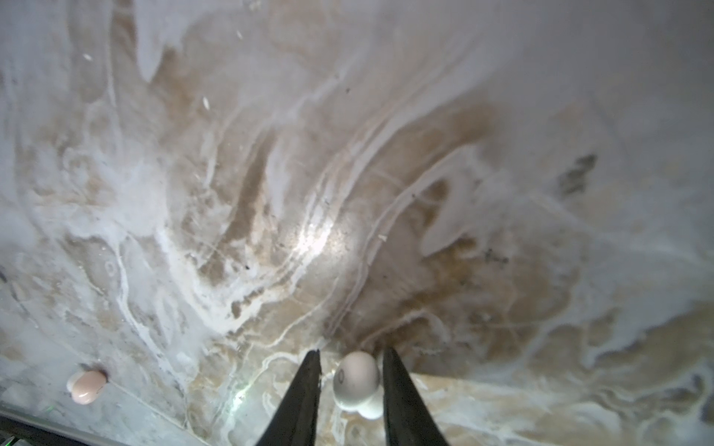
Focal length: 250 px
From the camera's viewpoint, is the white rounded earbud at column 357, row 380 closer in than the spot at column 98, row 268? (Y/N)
Y
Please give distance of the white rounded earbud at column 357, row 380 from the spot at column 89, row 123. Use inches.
4.9
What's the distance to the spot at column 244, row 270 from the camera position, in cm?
9.5
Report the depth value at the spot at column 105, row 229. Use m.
0.105
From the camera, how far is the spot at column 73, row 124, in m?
0.086
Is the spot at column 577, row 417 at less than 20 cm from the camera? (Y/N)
Y
